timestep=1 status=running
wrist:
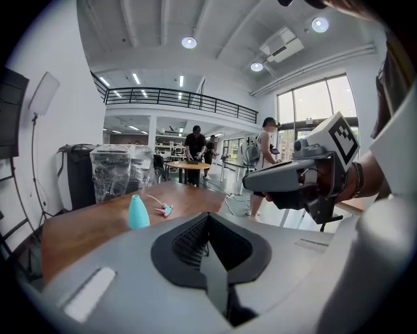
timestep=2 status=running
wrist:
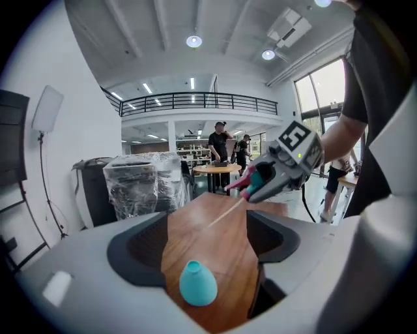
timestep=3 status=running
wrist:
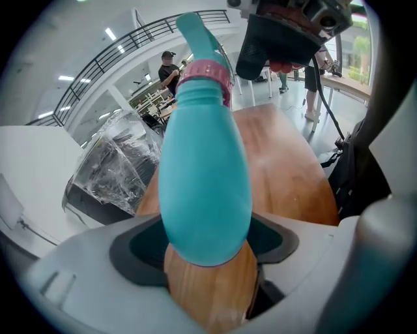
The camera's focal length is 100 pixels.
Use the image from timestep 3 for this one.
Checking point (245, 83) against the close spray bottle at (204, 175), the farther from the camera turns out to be point (245, 83).
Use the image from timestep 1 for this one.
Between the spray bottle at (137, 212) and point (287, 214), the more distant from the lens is point (287, 214).
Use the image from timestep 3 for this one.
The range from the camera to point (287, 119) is 0.30 m.
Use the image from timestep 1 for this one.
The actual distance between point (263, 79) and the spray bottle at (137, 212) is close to 6.59 m.
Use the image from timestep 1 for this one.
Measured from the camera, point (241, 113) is 4.47 m away.
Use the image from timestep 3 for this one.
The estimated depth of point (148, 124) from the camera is 1.25 m.
